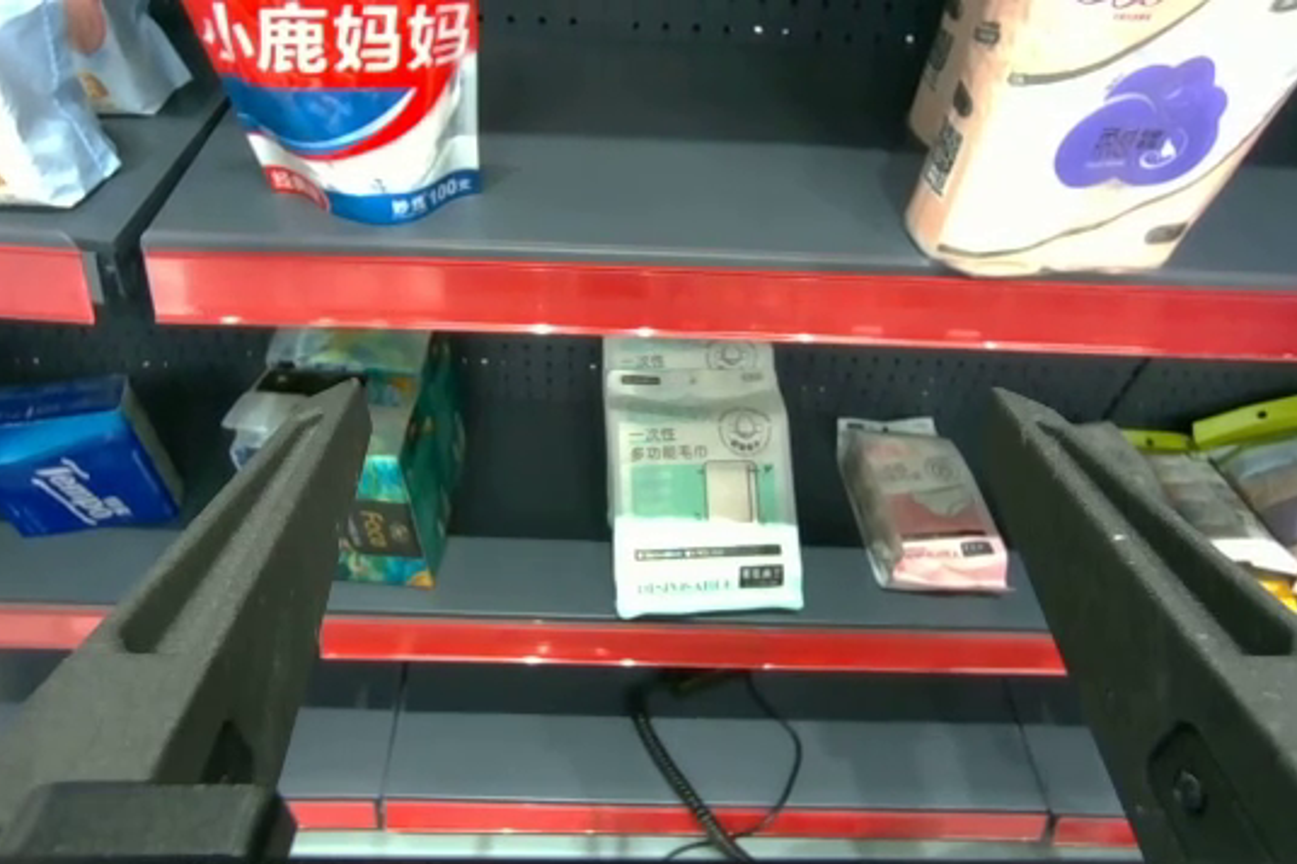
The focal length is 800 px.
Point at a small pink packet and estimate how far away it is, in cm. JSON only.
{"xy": [925, 504], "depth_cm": 77.2}
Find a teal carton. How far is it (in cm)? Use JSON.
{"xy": [407, 461], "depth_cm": 61.7}
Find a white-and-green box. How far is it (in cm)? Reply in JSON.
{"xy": [698, 473], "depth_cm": 72.1}
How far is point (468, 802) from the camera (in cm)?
92.4
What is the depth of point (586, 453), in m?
0.827
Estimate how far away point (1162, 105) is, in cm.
37.2
